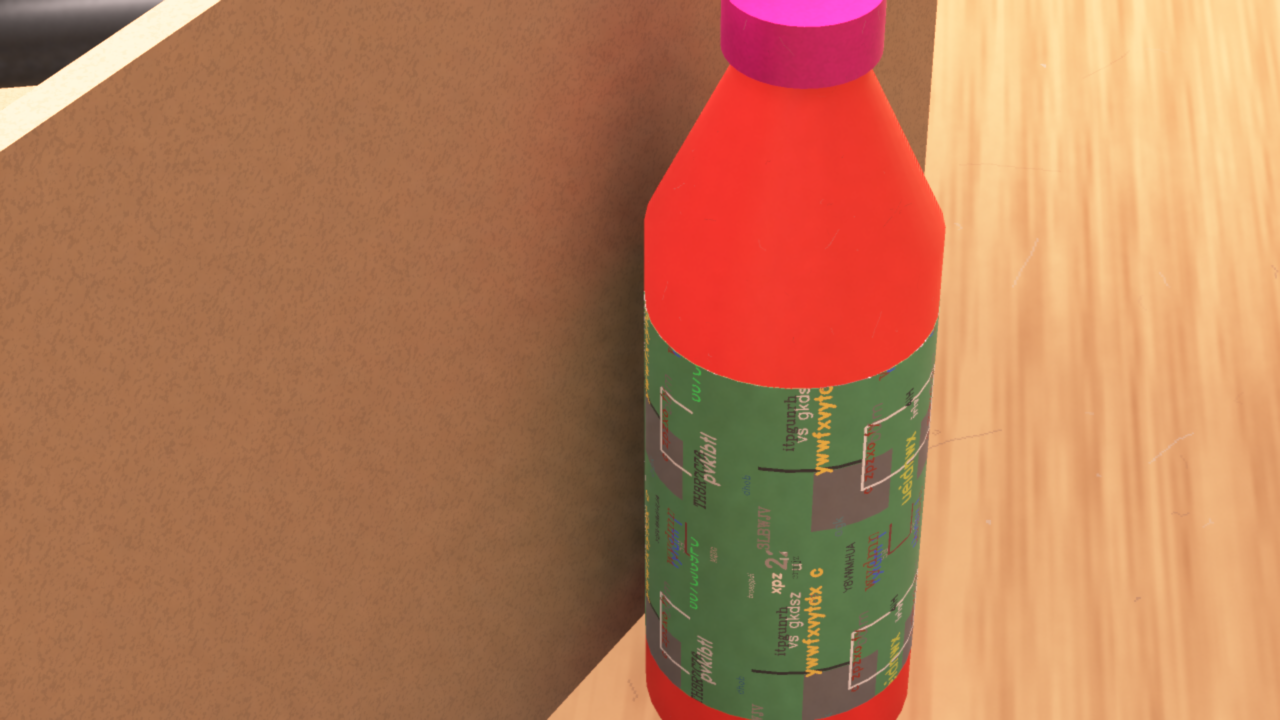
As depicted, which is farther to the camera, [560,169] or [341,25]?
[560,169]

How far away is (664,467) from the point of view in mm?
548

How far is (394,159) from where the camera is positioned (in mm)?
464

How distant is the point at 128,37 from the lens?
0.40m

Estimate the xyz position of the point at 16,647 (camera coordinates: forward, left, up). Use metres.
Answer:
(0.419, 0.095, -0.044)

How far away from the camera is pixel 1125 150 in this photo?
765 millimetres

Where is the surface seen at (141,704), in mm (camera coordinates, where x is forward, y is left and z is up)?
(454, 83, -57)

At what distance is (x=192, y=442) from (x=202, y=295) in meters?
0.03

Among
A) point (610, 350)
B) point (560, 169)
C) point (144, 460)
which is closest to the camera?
point (144, 460)

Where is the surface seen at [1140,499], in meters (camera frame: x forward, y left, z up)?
(0.650, -0.119, -0.033)

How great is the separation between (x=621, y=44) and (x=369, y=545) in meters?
0.11

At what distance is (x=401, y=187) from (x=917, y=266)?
0.10 metres

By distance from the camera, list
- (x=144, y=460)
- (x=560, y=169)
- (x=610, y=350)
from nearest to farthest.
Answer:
(x=144, y=460) < (x=560, y=169) < (x=610, y=350)

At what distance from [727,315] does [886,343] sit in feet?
0.10

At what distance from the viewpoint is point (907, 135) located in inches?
25.88

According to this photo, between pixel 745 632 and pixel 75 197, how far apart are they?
210 millimetres

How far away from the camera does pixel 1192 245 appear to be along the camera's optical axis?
0.73 meters

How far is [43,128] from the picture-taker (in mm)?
382

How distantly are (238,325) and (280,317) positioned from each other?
11mm

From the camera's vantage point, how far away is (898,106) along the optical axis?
0.65m

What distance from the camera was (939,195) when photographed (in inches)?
29.44

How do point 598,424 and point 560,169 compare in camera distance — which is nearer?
point 560,169

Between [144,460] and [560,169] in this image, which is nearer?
[144,460]
